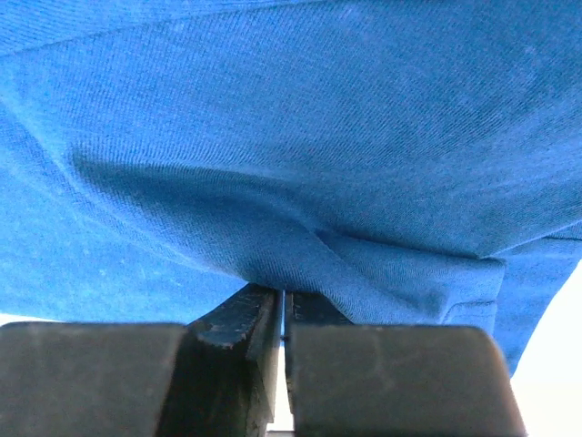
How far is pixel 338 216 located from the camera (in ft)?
0.42

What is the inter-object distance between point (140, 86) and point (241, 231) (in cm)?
5.0

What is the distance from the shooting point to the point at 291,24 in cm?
8.5

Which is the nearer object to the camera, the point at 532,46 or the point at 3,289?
the point at 532,46

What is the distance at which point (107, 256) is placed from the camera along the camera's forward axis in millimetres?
147

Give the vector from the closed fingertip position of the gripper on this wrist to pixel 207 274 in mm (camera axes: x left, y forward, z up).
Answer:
(34, 4, -6)

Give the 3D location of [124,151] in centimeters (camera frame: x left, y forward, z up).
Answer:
(5.1, 10.3, 1.9)

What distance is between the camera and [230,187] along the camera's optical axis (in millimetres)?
117

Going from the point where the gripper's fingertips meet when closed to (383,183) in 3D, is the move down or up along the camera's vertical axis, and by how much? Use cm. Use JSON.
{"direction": "up", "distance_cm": 2.9}

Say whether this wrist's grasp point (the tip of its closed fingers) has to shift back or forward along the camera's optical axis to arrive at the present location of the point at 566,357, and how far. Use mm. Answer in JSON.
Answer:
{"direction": "forward", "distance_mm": 74}

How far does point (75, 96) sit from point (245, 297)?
7.0cm

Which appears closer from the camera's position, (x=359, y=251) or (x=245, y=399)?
(x=245, y=399)

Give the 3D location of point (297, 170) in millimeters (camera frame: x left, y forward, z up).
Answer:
(0, 114, 15)

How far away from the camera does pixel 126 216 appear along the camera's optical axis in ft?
0.37

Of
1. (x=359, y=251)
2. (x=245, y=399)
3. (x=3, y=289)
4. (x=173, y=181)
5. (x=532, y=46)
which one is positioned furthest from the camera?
(x=3, y=289)

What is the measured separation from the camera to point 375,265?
0.445 feet

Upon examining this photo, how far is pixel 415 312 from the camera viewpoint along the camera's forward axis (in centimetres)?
14.8

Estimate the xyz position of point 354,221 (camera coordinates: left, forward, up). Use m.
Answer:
(-0.020, 0.129, -0.002)

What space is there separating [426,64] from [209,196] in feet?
0.24

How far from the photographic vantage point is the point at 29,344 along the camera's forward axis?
33 millimetres

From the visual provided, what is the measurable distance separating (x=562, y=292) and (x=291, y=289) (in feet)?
0.49

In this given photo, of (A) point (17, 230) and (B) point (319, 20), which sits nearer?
(B) point (319, 20)

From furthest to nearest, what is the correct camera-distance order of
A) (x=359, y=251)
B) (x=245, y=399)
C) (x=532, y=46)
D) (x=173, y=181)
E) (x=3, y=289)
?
(x=3, y=289) → (x=359, y=251) → (x=173, y=181) → (x=532, y=46) → (x=245, y=399)

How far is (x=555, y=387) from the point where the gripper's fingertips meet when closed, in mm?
240

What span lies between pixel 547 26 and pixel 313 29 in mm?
54

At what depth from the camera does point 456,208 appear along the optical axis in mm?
124
